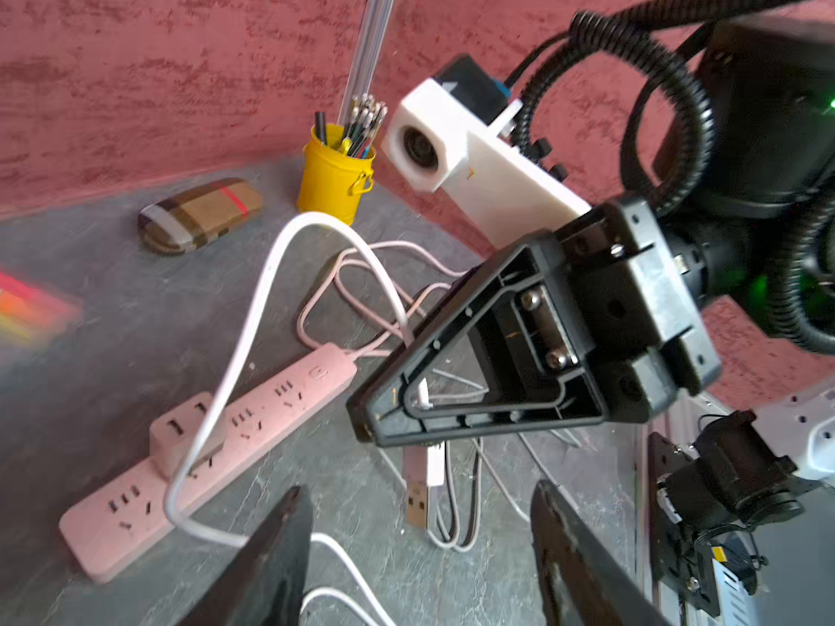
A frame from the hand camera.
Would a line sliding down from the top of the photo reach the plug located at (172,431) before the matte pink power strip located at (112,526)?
yes
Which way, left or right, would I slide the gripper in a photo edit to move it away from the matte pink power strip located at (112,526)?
right
